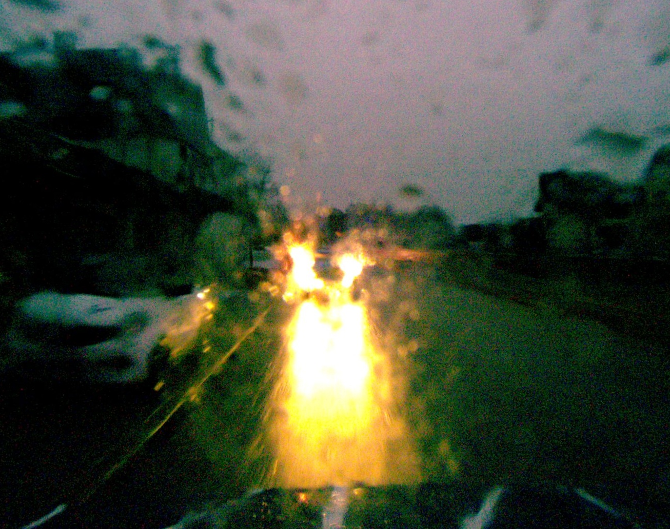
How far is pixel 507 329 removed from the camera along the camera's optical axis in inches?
370

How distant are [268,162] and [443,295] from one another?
8.44 meters

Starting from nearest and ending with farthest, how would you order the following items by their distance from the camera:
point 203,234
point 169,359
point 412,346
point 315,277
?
point 169,359 < point 412,346 < point 315,277 < point 203,234

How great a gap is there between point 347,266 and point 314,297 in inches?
57.6

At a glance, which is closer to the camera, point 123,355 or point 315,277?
point 123,355

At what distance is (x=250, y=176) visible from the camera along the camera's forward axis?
17.3 meters

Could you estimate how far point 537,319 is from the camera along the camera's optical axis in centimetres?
1057

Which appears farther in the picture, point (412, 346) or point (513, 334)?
point (513, 334)

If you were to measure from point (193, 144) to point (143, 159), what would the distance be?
3582 mm

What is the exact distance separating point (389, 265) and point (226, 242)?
479 inches

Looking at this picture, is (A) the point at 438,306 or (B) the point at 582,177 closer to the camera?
(A) the point at 438,306

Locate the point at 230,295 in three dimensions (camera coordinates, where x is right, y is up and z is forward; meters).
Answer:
(-3.58, -1.05, 15.95)

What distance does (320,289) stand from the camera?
15.1 m

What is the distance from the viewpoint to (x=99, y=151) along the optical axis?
16.6 metres

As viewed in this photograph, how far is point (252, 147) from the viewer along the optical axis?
704 inches

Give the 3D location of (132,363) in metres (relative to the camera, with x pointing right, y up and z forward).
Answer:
(-2.05, -1.00, 4.76)

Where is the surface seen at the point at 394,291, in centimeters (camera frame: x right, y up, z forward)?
(220, -102, 1748)

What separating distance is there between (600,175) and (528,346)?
62.7 m

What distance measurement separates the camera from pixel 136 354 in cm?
482

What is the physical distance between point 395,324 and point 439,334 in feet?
4.80

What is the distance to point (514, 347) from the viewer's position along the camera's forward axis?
306 inches

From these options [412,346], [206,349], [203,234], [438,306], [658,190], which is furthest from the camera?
[658,190]

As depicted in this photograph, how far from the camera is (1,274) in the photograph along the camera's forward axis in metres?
8.04
